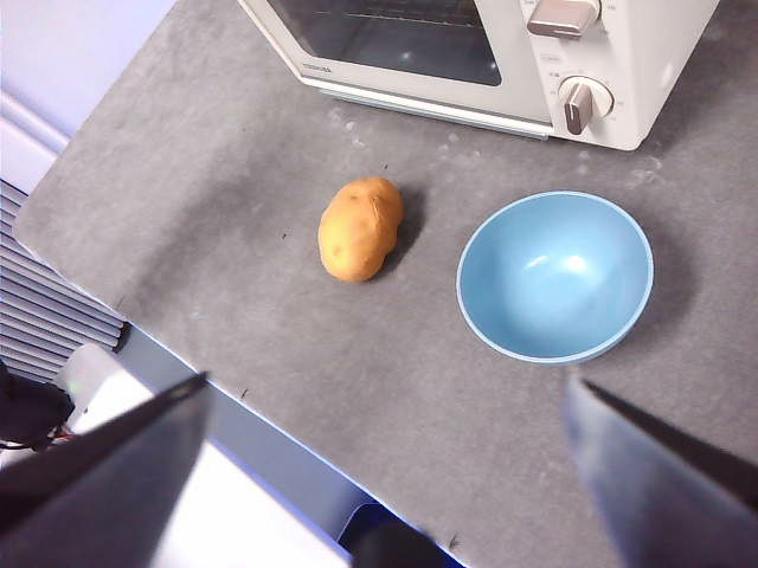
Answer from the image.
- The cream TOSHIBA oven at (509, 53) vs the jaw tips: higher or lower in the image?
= Higher.
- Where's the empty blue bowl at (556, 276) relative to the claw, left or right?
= right
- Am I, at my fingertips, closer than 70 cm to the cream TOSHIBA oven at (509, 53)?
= Yes.
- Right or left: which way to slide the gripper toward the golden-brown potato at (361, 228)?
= left
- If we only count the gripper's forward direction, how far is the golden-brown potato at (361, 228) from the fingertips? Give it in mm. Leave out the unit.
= 302
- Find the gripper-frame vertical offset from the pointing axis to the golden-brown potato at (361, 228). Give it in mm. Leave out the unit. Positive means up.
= -43
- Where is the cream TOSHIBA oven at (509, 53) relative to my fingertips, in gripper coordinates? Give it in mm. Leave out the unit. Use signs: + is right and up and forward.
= [83, 85, 281]
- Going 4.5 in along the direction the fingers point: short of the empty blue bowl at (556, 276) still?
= Yes.
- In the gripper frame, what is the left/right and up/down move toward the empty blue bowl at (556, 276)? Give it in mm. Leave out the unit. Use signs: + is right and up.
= [124, -66]
